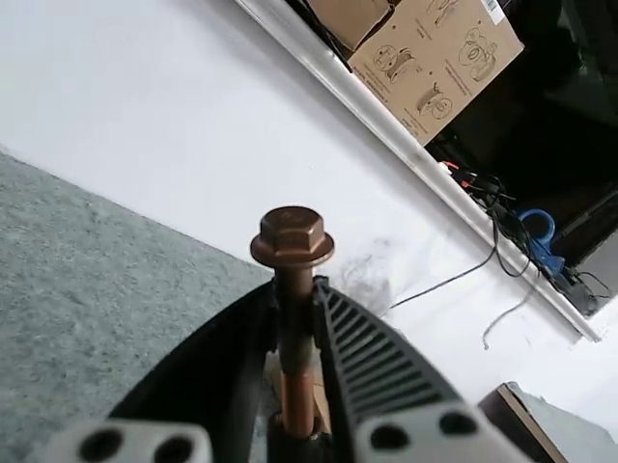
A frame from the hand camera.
The Euclidean distance from the bolt near (292, 242) to the surface at (528, 348) measures 111 centimeters.
The estimated distance from the surface at (55, 404) to the surface at (479, 15) is 56 centimeters.
Between the surface at (74, 91) and the surface at (333, 408), the distance is 40 centimeters.
